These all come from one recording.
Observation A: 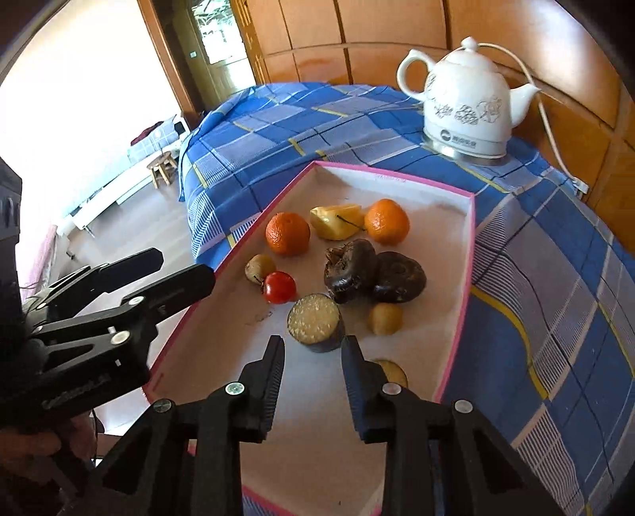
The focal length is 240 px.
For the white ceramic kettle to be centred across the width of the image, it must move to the left.
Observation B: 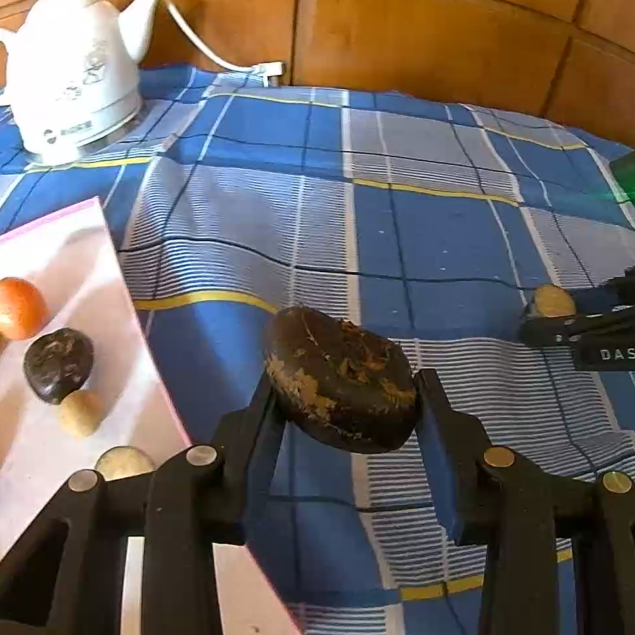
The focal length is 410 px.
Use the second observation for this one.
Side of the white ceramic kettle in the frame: left.
